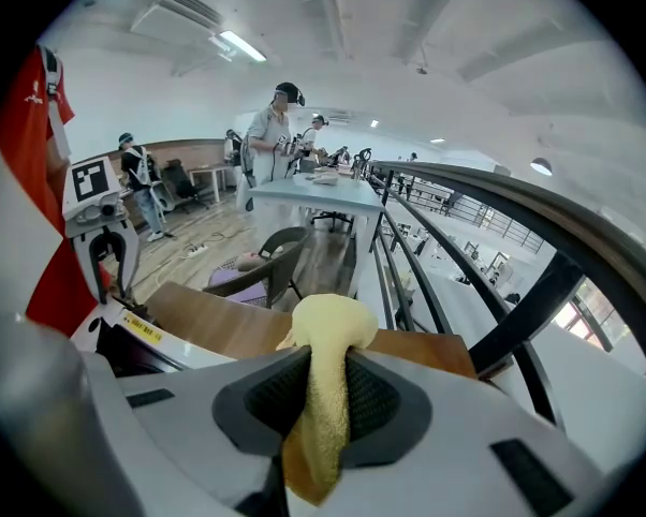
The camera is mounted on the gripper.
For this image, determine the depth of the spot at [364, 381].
Roughly 7.3 centimetres
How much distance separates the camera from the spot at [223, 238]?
Roughly 187.0 centimetres
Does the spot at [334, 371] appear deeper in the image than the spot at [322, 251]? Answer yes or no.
No
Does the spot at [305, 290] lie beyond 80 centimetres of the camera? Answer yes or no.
Yes
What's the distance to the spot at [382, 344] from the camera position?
Roughly 21.6 centimetres
